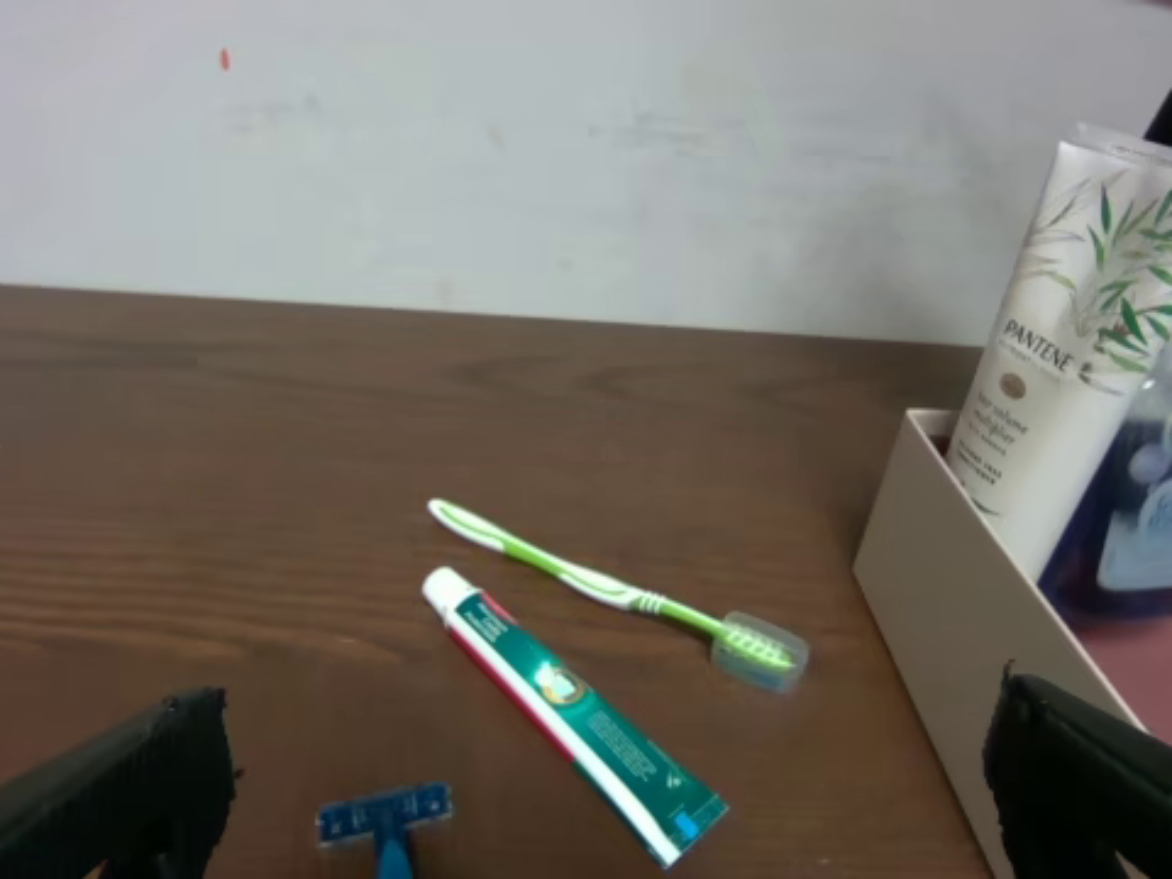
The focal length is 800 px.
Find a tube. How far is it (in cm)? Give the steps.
Position in the image: (1143, 203)
Edge pixels: (972, 497), (1167, 150)
Size in pixels = sqrt((1167 - 972)^2 + (497 - 150)^2) = 398 px
True size ≈ 13.0 cm
Depth = focal length * true size / size in pixels = 800 * 13.0 / 398 = 26.1 cm
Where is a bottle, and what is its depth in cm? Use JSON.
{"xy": [1143, 553], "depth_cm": 30.9}
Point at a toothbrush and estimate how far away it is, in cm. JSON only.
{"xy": [770, 667], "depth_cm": 31.5}
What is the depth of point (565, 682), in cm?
29.7
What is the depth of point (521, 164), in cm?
55.1
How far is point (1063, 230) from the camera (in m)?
0.265
